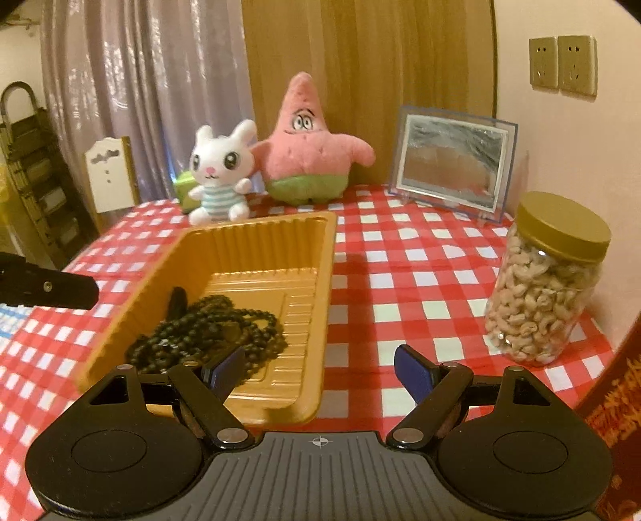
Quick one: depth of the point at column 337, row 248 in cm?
40.9 centimetres.
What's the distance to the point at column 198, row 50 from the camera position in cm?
104.6 centimetres.
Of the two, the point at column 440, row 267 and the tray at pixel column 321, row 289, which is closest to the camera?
The tray at pixel column 321, row 289.
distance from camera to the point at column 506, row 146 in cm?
36.9 centimetres.
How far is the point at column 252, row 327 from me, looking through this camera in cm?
27.2 centimetres.
